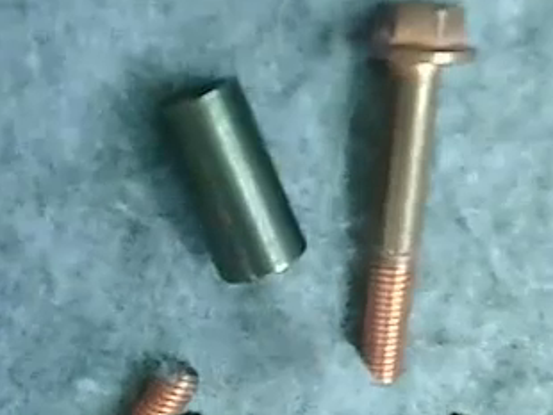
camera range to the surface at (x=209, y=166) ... 6in
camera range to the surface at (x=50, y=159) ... 6in
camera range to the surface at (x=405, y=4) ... 6in
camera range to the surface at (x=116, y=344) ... 6in
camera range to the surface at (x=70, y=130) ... 6in
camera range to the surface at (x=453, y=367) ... 7in
